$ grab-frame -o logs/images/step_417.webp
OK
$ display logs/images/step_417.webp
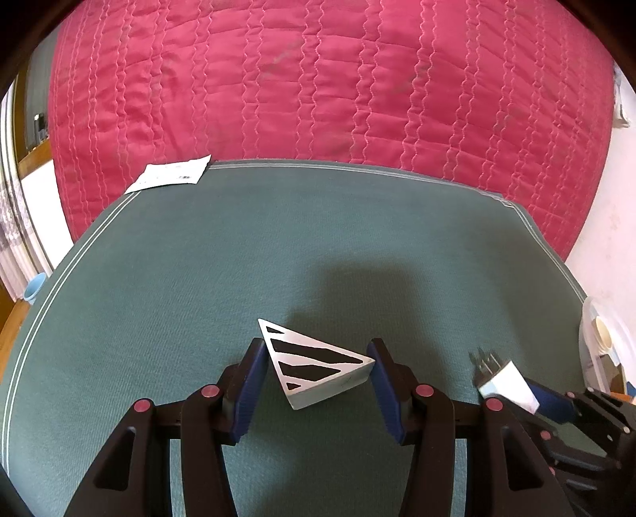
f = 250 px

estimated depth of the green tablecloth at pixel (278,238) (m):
0.231
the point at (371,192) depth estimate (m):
0.326
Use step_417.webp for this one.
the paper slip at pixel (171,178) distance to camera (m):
0.325
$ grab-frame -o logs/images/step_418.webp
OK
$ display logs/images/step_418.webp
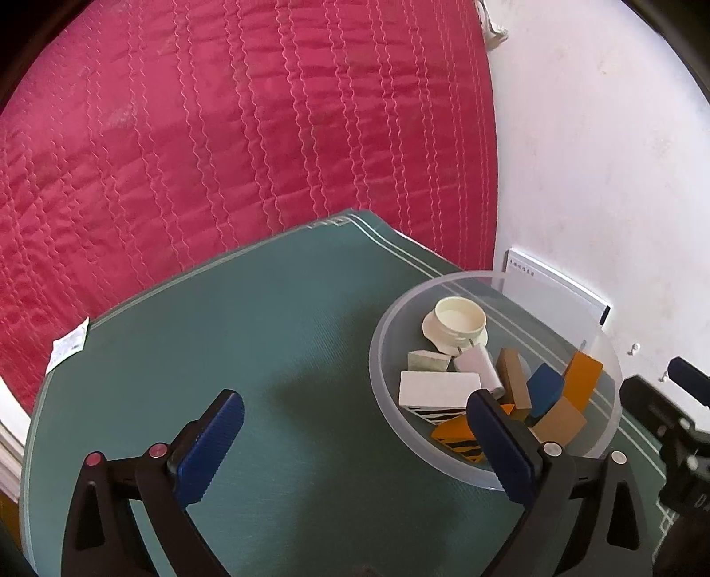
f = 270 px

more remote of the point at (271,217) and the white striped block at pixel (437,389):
point at (271,217)
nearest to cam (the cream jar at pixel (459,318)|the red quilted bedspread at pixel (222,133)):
cream jar
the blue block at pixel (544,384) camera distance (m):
0.168
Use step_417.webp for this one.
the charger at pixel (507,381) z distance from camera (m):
0.115
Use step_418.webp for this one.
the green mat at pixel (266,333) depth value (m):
0.289
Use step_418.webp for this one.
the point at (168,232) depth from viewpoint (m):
0.416
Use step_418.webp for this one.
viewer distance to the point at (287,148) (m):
0.443
